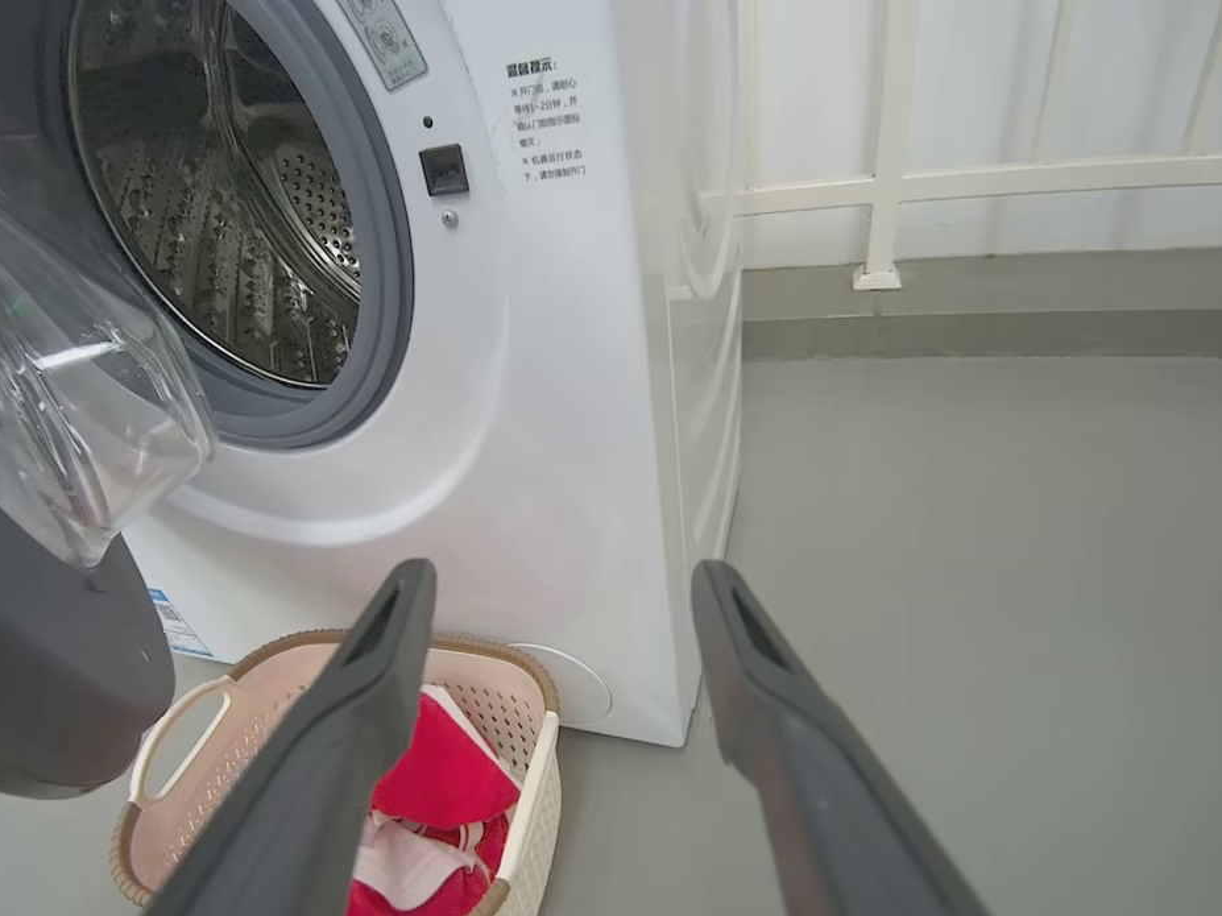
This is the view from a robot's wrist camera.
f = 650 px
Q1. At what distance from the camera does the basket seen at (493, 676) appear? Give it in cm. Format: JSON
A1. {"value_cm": 48.2}

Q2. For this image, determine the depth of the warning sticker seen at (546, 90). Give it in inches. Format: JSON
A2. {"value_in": 10.1}

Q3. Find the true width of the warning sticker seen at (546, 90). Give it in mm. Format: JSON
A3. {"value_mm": 30}

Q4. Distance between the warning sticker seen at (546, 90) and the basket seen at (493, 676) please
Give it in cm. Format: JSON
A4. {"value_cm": 38.2}

